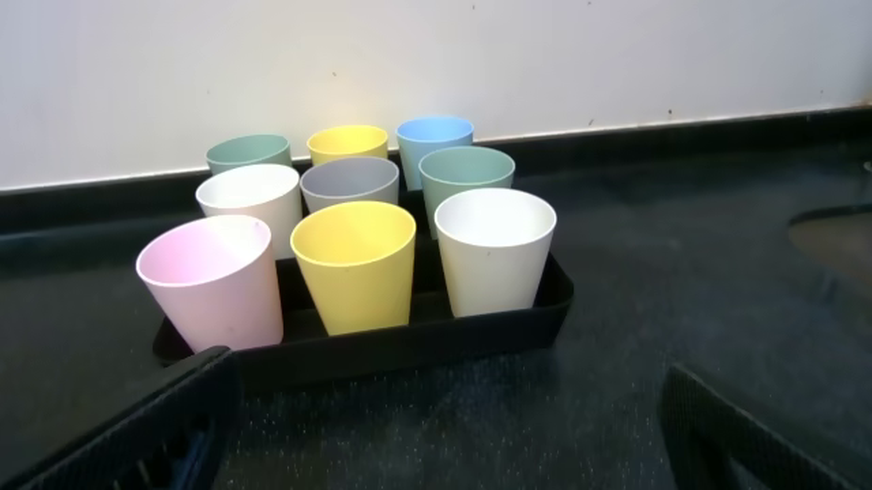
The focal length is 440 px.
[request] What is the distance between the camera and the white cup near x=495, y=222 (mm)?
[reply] 300mm
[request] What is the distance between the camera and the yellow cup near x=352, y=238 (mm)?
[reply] 289mm
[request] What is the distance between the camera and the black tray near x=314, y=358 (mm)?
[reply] 265mm
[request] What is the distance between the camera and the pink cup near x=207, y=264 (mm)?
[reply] 285mm
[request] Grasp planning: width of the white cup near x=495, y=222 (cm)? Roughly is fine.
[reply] 6cm
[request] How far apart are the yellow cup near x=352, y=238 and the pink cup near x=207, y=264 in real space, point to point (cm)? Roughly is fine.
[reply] 9cm
